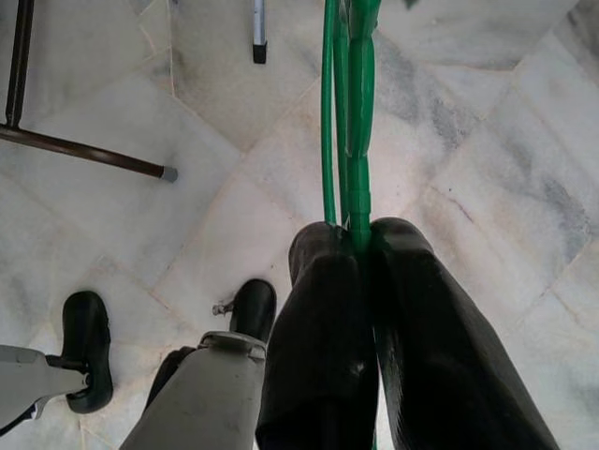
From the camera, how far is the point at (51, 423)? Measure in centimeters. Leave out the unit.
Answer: 63.3
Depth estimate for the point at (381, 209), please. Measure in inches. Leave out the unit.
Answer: 26.4
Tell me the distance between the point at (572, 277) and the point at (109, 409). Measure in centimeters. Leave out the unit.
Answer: 84.6
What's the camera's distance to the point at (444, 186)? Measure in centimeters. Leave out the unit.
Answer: 67.7
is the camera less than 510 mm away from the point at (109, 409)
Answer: no
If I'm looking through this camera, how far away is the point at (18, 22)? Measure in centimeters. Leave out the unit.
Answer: 55.2
